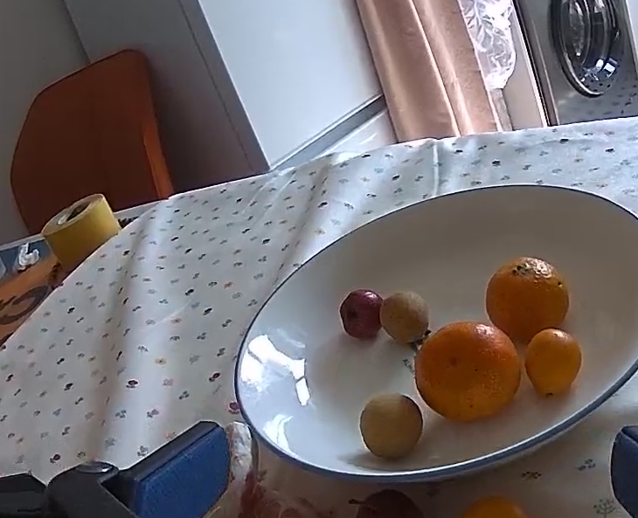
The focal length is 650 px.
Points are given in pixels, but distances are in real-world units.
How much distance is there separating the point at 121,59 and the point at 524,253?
111.8 cm

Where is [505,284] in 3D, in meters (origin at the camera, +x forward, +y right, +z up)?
(0.291, 0.085, -0.012)

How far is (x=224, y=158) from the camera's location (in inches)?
48.87

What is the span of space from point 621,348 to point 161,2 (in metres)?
1.090

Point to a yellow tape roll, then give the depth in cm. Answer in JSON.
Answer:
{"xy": [81, 226], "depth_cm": 65.8}

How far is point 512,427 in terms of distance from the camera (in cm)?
25.3

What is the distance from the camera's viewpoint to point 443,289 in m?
0.356

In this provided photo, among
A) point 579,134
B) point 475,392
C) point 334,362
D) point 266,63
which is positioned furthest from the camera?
point 266,63

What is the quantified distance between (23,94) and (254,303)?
1223mm

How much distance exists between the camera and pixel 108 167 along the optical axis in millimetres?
1261

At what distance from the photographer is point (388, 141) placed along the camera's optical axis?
1.367 metres

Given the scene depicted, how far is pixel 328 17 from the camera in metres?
1.229

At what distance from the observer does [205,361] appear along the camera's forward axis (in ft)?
1.345

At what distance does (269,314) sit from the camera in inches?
13.87

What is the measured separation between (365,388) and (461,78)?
118.9cm

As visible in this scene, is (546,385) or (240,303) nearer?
(546,385)

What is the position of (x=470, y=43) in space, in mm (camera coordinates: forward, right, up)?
(1346, 321, 475)

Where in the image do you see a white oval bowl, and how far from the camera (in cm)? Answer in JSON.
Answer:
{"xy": [469, 231], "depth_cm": 36.7}

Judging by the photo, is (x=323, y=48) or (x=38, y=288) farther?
(x=323, y=48)
